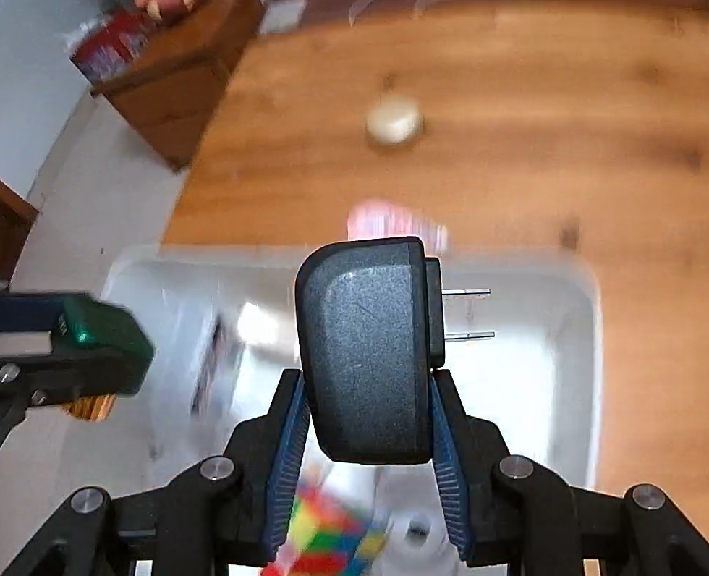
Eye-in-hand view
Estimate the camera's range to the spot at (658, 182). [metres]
About 0.275 metres from the camera.

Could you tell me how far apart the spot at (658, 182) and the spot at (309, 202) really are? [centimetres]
About 28.2 centimetres apart.

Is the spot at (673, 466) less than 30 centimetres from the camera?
yes

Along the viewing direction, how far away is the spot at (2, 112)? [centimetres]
Approximately 151.1 centimetres.

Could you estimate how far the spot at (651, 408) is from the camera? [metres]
0.220 metres from the camera.

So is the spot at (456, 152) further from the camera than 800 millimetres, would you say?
no

